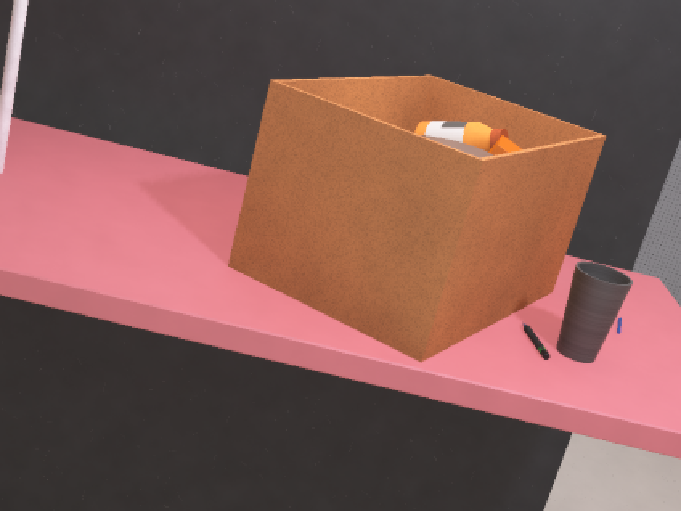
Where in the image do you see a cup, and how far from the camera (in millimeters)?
(591, 309), 1145 millimeters

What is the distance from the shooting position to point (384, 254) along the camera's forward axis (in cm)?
106.5

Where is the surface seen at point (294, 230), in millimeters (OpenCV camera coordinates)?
(-50, -27, 1120)

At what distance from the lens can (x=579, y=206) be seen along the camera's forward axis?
132.8 cm

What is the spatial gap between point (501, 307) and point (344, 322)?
0.219 m

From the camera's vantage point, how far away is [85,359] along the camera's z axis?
1.813 metres

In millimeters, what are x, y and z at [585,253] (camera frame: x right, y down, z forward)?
(408, -4, 1724)

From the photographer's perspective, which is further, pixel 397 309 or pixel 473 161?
pixel 397 309

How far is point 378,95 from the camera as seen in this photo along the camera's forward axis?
1.307m

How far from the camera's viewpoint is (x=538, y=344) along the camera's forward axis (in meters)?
1.171

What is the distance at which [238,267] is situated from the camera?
1170 mm

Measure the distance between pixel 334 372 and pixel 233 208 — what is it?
0.399 metres

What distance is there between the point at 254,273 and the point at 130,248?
142mm

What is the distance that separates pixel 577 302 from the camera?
1.154m

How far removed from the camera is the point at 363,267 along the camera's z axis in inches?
42.56

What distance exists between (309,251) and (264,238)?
0.060 meters
